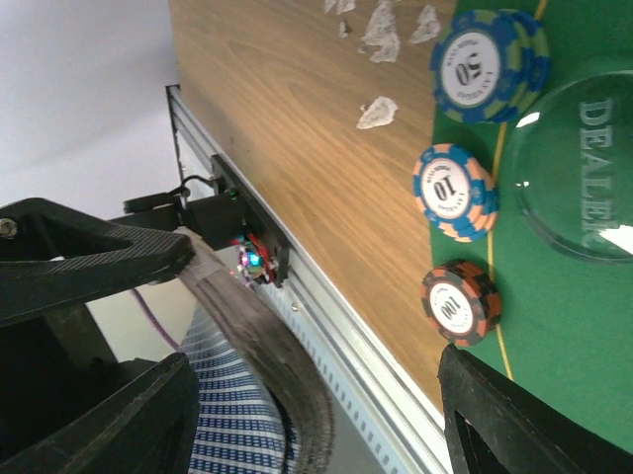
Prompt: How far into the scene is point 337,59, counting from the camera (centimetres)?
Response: 23.3

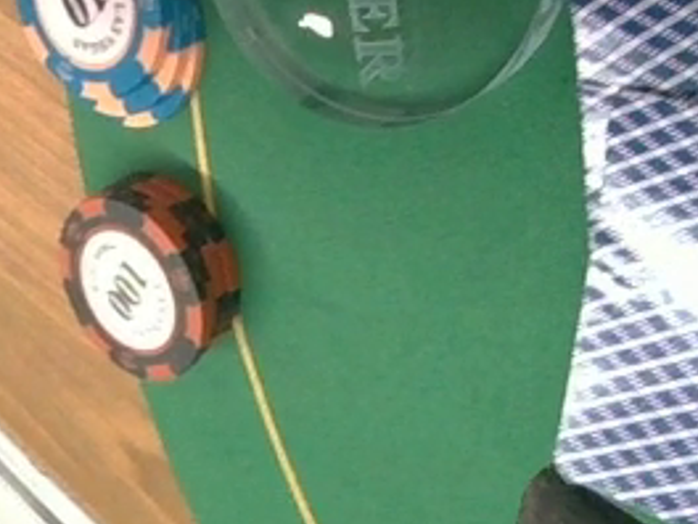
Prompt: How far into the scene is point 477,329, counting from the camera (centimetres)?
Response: 17.8

